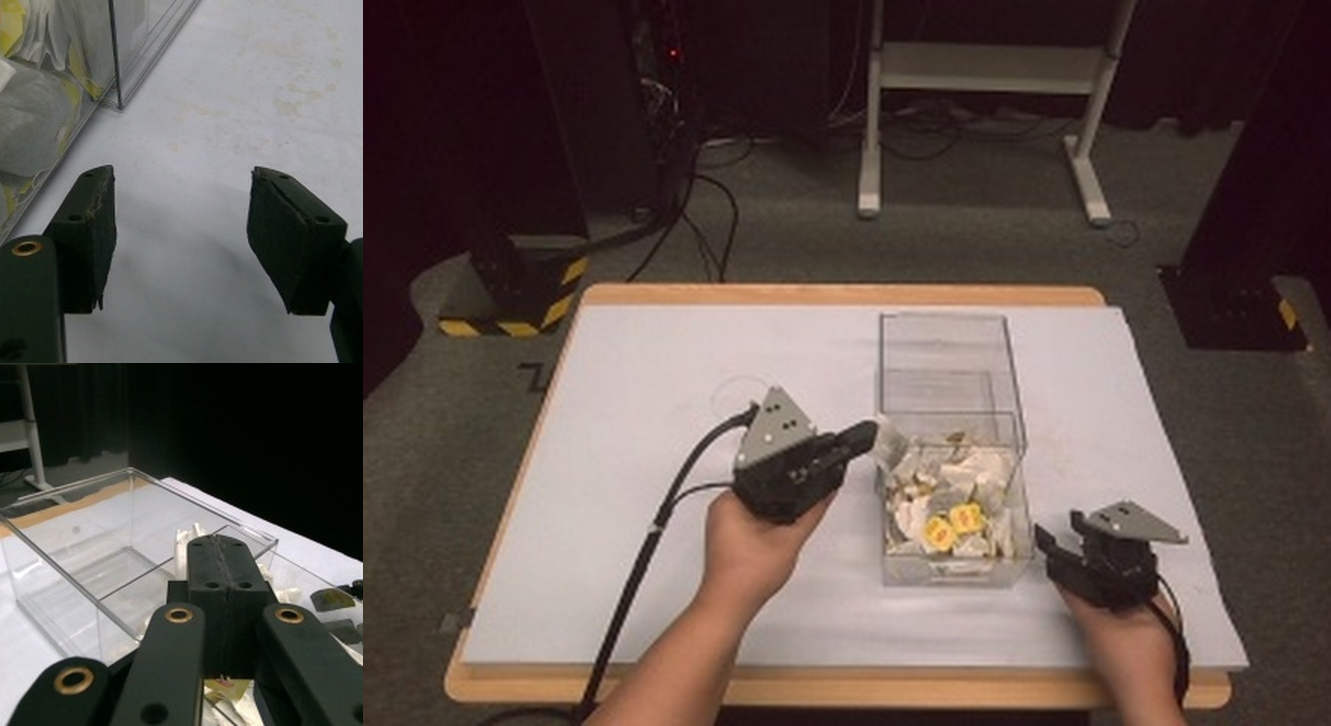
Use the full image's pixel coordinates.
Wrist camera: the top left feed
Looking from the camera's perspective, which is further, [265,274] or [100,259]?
[265,274]

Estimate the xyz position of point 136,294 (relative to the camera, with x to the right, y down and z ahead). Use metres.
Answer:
(-0.015, 0.038, 0.108)

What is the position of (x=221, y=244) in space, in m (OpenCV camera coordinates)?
(0.014, 0.023, 0.121)

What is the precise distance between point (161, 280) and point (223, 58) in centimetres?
12.7

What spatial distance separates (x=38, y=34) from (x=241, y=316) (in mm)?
112

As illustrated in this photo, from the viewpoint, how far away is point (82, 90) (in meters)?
0.132

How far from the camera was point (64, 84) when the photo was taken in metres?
0.118

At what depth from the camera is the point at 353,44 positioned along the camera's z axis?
0.647 ft

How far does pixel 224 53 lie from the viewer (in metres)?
0.185

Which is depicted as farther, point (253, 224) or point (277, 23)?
point (277, 23)

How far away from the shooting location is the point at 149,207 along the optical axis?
12.7cm

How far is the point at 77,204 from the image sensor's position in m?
0.074

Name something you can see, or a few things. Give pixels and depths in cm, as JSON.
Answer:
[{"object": "box wall", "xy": [138, 52], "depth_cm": 17.7}]

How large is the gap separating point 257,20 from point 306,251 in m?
0.178

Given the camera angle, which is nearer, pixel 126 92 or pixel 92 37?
pixel 92 37

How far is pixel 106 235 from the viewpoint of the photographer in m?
0.083

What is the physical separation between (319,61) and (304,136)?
0.060 meters

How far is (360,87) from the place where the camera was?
17.6 centimetres
